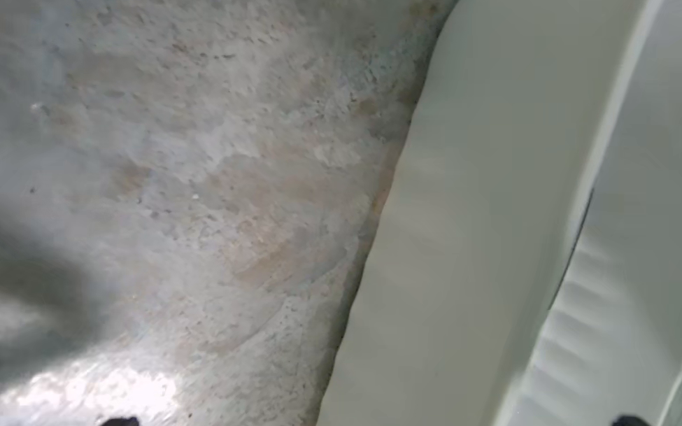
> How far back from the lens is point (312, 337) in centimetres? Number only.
15.3
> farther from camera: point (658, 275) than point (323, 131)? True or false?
true
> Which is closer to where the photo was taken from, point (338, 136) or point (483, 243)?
point (483, 243)
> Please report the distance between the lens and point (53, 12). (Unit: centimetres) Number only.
8.6
